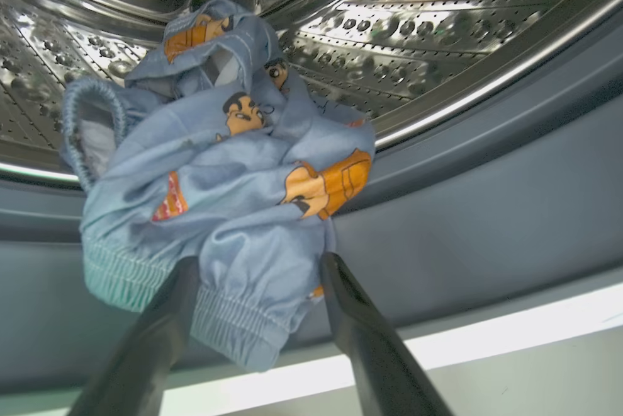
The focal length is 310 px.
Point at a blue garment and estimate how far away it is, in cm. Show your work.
Position in the image: (221, 161)
Endpoints: (64, 102), (333, 230)
Apparent size = √((333 − 64)² + (230 − 102)²) = 298 px
Real size ≈ 12.4 cm
Depth = focal length × real size ÷ apparent size = 310 × 12.4 ÷ 298 = 12.9 cm
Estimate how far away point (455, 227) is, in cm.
11.7
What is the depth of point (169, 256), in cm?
10.8
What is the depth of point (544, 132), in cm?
11.6
